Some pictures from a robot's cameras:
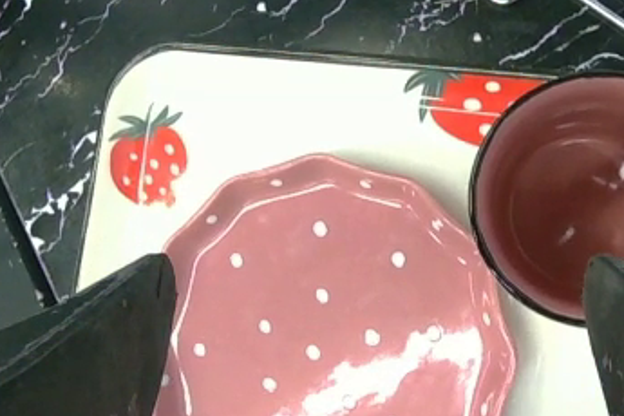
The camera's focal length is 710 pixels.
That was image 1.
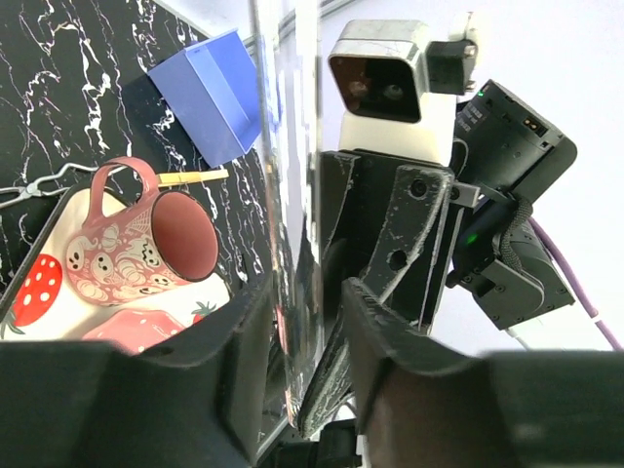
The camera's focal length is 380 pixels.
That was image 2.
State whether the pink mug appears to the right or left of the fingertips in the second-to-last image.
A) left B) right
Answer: B
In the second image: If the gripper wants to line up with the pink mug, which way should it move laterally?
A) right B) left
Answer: B
